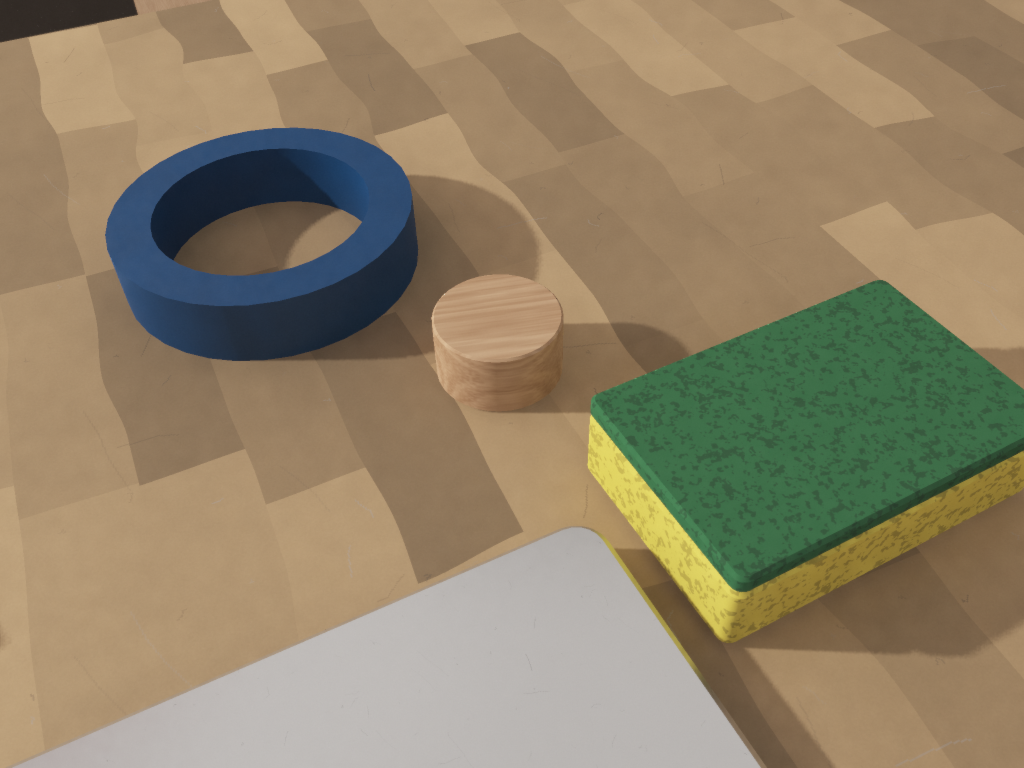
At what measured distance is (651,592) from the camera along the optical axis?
257mm

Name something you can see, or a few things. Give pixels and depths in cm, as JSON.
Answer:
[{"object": "sponge", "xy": [806, 453], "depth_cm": 25.0}]

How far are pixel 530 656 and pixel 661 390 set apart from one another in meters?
0.081

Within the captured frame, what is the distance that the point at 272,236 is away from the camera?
0.370 metres

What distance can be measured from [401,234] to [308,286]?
1.55 inches

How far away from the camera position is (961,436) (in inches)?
9.95

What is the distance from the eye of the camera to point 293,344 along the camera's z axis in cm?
32.0

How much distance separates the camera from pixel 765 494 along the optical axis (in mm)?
241

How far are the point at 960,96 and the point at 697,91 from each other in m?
0.115

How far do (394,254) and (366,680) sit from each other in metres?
0.152

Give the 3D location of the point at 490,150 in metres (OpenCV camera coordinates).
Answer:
(-0.009, -0.098, 0.409)

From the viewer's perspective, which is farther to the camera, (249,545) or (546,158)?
(546,158)

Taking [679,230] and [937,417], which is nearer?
[937,417]

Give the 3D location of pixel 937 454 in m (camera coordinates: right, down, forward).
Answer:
(0.109, 0.018, 0.249)

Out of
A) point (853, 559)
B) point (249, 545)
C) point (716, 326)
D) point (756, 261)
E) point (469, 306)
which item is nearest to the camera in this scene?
point (853, 559)

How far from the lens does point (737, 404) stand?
262mm

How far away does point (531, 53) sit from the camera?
0.469 m

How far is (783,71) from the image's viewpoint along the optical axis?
0.451m
